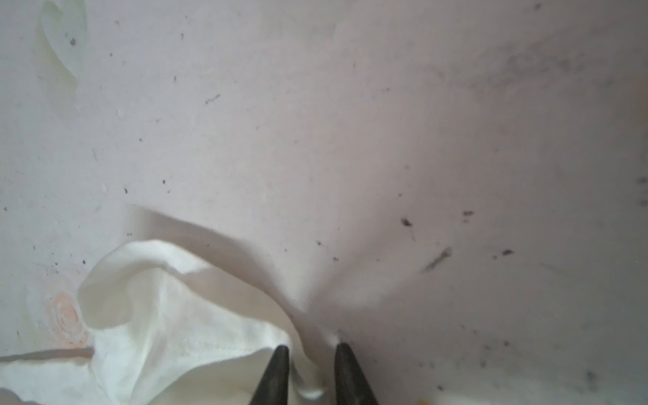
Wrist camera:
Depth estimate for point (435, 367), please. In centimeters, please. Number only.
8.7
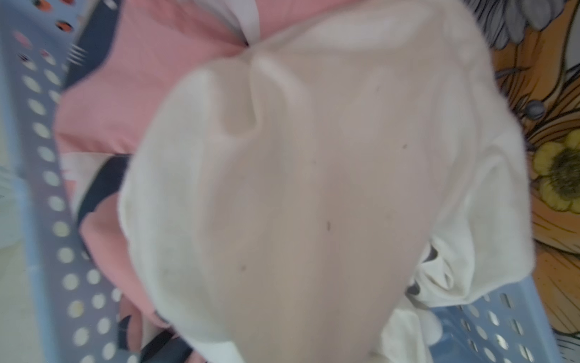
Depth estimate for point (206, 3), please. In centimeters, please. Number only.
13.6
